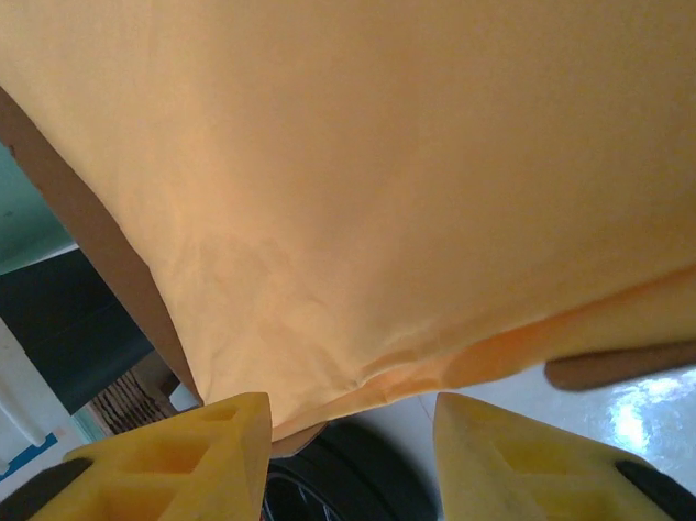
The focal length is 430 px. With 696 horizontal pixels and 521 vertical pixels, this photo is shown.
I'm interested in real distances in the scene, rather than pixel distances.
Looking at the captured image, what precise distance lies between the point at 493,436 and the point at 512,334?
0.066 feet

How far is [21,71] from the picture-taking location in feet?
0.536

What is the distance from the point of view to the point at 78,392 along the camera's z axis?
0.681 ft

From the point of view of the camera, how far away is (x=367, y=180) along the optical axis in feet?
0.307

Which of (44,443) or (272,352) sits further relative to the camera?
(44,443)

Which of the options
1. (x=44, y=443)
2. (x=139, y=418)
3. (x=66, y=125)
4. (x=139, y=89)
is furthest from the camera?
(x=139, y=418)

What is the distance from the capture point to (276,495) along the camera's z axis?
8.94 inches

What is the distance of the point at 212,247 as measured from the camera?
0.135 metres

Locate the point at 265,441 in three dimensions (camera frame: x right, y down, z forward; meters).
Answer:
(-0.017, 0.037, 0.089)

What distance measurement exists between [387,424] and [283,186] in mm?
130

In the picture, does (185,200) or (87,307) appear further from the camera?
(87,307)

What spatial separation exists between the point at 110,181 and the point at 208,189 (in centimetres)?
6.5

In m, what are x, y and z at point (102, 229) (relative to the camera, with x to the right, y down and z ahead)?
(-0.104, -0.013, 0.182)

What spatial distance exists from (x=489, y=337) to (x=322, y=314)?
4.5cm

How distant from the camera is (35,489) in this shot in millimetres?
56

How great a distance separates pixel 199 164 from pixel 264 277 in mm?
37

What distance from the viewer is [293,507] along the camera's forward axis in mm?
231

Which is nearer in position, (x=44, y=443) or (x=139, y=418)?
(x=44, y=443)

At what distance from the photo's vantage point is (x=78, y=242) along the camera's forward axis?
178 mm

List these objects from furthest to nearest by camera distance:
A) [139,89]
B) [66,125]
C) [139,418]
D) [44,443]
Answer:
[139,418]
[44,443]
[66,125]
[139,89]

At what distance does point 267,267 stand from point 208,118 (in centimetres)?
4.3

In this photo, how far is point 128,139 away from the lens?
0.141 meters

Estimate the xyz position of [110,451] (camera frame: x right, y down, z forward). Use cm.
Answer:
(-3.7, 2.9, 6.6)
